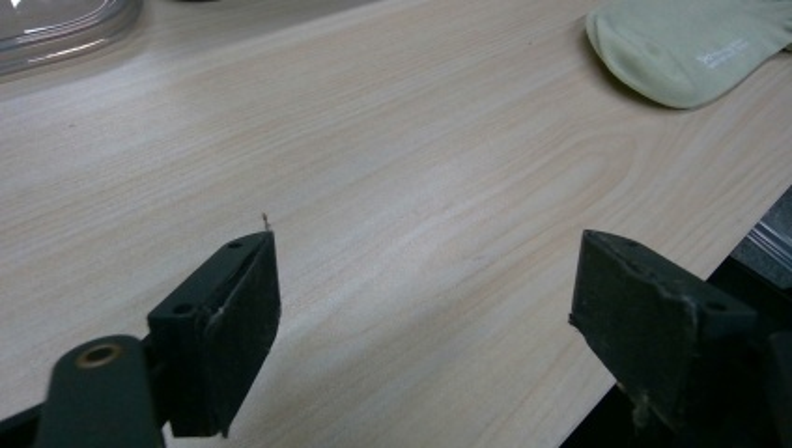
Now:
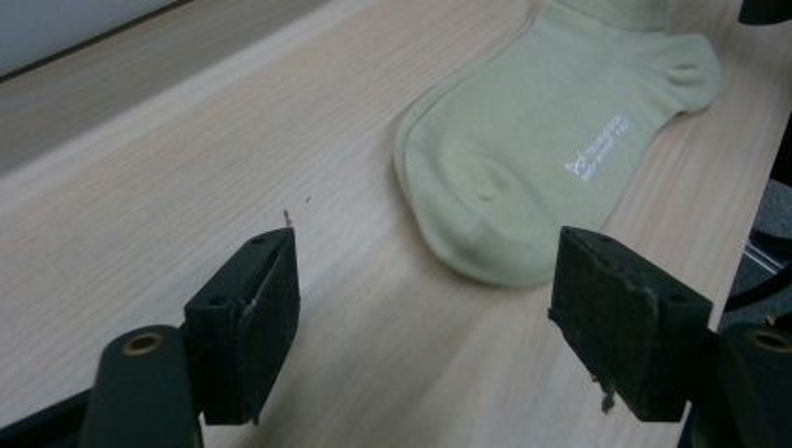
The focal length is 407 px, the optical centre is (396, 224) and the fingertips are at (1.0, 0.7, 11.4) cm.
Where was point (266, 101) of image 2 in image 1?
out of view
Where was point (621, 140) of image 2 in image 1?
[740, 53]
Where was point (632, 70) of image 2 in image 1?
[752, 17]
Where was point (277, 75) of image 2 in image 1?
out of view
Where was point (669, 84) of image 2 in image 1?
[784, 31]
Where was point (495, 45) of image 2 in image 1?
out of view
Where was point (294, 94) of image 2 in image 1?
out of view
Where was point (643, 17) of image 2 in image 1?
out of view
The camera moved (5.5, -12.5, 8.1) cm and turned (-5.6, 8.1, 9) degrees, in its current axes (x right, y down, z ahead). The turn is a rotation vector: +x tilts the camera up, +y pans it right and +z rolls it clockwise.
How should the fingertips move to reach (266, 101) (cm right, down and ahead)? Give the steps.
In image 1: out of view, so can't triangulate
Depth: about 15.3 cm
Right of the camera = (x - centre x) * depth / focal length = (266 - 396) * 15.3 / 407 = -4.9 cm
Down from the camera = (y - centre y) * depth / focal length = (101 - 224) * 15.3 / 407 = -4.6 cm
Offset = (right, down, depth) - fingertips = (-4.9, -4.6, 15.3) - (1.0, 0.7, 11.4) = (-5.9, -5.3, 3.9) cm
Is that point where the fingertips would close? no
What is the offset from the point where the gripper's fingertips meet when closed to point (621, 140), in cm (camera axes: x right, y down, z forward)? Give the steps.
In image 1: (740, 53)
Lens distortion: small
Corrected for the turn = (740, 53) rotated by (5.6, -8.1, -9) degrees = (634, -22)
Disparity in y = -22 - 140 = -162 px
Pixels from centre = -22 - 224 = -246 px
Depth = (focal length * move down - pixels from centre * move ahead) / disparity = (407 * (-12.5) - (-246) * 8.1) / (-162) = (-5087.5 - (-1992.6)) / (-162) = -3094.9 / (-162) = 19.1 cm
Right of the camera = (x - centre x) * depth / focal length = (621 - 396) * 19.1 / 407 = 10.6 cm
Down from the camera = (y - centre y) * depth / focal length = (140 - 224) * 19.1 / 407 = -3.9 cm
Offset = (right, down, depth) - fingertips = (10.6, -3.9, 19.1) - (1.0, 0.7, 11.4) = (9.6, -4.6, 7.7) cm
Is that point where the fingertips would close? no
